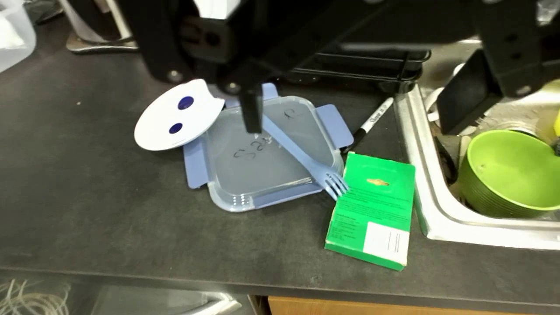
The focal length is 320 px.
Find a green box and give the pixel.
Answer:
(372,210)

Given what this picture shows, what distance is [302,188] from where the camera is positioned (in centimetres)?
32.2

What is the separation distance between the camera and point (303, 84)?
43.0cm

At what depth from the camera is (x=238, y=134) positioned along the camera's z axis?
375 mm

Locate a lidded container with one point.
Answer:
(271, 153)

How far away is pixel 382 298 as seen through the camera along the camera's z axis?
267 millimetres

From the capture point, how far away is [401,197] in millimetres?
296

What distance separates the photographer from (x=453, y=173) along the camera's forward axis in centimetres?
34.2

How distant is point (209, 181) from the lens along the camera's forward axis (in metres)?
0.332
